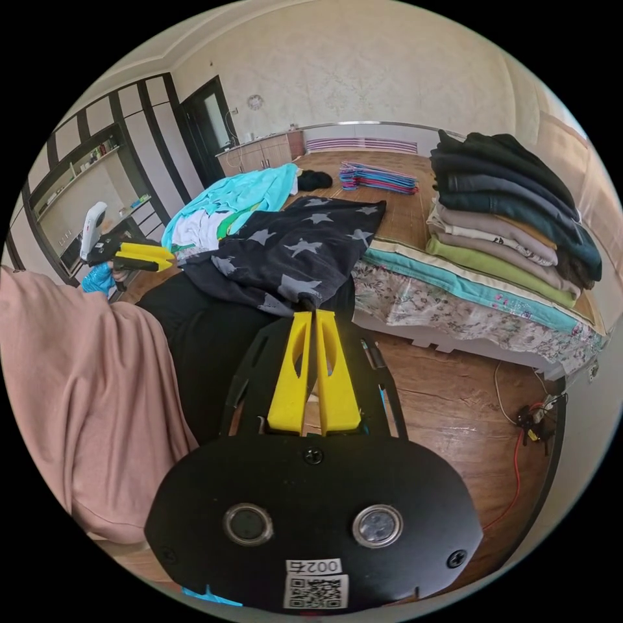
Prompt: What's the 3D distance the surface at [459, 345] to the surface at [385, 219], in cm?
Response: 69.8 cm.

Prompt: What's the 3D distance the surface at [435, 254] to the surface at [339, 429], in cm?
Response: 53.3 cm.

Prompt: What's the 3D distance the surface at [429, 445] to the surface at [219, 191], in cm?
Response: 178.2 cm.

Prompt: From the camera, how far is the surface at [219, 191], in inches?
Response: 34.5 in.

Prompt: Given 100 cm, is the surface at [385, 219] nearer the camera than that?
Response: Yes.

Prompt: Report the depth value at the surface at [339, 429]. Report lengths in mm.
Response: 59 mm.

